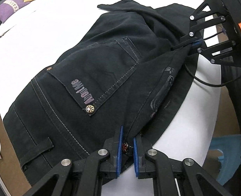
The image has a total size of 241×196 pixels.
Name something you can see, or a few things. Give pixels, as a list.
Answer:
- purple pillow [8, 6]
- white bed [33, 31]

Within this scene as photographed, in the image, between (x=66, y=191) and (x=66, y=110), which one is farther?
(x=66, y=110)

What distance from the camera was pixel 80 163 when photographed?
0.07 metres

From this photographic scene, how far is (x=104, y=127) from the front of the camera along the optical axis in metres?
0.13

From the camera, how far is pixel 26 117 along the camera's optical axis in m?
0.12

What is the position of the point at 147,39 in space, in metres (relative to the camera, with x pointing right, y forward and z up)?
(0.044, 0.191, 0.102)

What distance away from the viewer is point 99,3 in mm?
417

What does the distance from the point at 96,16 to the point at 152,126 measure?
14.53 inches

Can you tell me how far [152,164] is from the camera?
0.07 metres

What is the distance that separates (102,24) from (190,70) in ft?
0.67

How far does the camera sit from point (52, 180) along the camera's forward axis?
0.05 metres

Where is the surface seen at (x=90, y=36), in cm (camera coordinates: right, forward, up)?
(-6.0, 21.0, 11.9)

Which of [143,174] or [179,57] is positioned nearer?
[143,174]

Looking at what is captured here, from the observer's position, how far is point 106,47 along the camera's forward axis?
0.597ft

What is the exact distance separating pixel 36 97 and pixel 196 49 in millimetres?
250

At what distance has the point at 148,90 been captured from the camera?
0.14m

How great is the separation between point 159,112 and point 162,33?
16.6cm
